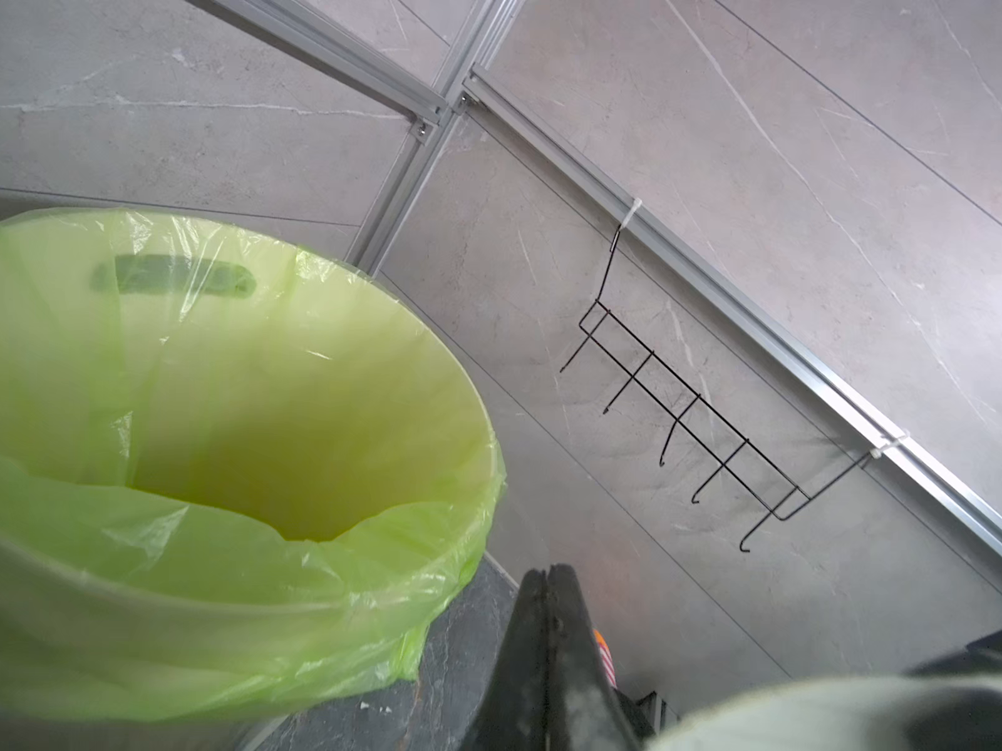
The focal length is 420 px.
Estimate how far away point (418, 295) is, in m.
0.649
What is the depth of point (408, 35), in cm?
46.5
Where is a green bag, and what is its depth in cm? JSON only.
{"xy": [226, 467], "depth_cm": 34.5}
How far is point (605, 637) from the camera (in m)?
0.653
